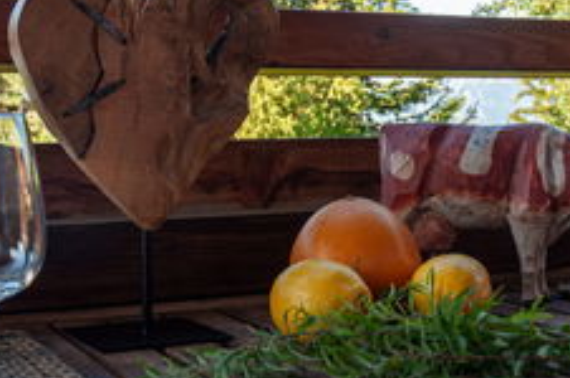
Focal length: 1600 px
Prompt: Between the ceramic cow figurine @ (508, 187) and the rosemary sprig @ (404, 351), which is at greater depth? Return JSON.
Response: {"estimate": "ceramic cow figurine"}

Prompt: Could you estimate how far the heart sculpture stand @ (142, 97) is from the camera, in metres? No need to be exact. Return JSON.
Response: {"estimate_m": 1.2}

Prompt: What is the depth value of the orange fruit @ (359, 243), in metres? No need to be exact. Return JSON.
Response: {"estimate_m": 1.2}

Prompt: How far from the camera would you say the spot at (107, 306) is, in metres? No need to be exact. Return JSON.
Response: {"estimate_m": 1.3}

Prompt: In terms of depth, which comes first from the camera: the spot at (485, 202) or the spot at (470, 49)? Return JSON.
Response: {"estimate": "spot at (485, 202)"}

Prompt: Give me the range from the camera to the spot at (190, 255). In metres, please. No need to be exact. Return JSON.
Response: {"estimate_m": 1.4}

